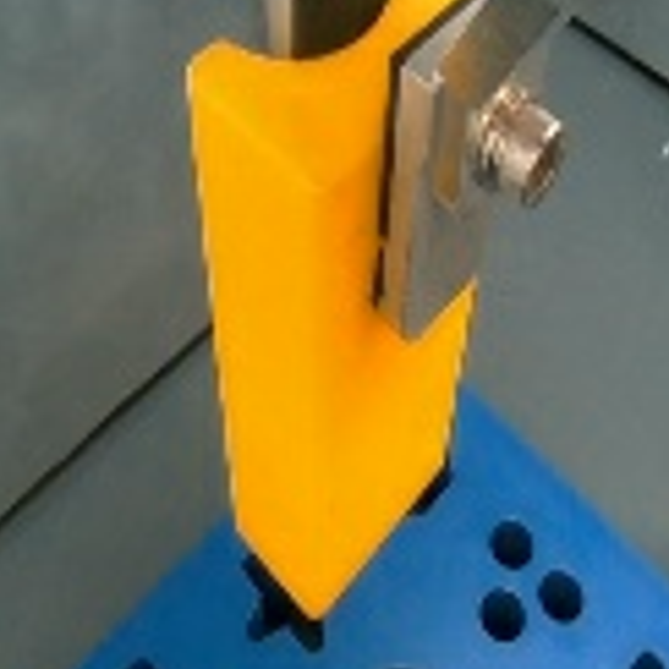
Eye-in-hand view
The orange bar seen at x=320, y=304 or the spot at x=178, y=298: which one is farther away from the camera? The spot at x=178, y=298.
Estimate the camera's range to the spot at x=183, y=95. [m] About 0.485 m.
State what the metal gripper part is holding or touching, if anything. A yellow-orange angular piece
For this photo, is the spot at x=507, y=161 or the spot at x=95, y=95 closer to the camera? The spot at x=507, y=161.
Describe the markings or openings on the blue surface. The blue surface has dark round holes, including a cluster of three on the right.
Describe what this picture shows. A yellow-orange angular piece is next to a metal bracket with a bolt, above a blue board with dark holes and a grey background.
